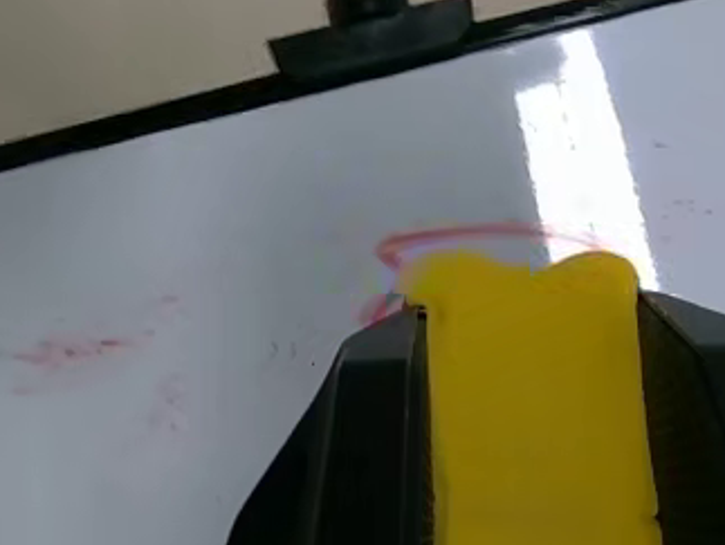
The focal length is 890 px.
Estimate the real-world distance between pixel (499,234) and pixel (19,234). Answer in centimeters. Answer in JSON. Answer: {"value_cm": 7.4}
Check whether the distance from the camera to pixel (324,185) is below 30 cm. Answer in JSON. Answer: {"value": true}
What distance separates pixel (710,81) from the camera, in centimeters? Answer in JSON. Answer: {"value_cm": 12.8}
